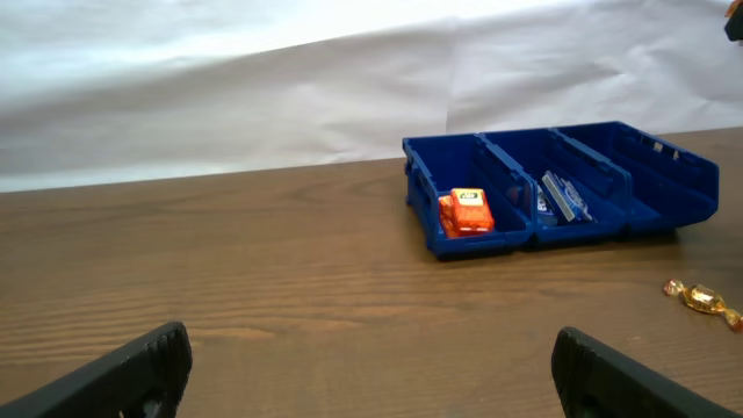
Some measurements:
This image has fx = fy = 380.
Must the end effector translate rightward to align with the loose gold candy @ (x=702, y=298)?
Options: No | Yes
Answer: Yes
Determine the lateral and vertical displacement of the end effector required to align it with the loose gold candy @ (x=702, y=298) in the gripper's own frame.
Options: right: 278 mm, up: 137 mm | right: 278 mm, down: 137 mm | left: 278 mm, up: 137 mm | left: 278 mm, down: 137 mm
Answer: right: 278 mm, down: 137 mm
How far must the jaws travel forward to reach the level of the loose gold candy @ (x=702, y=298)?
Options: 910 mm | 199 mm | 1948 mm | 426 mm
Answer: 199 mm
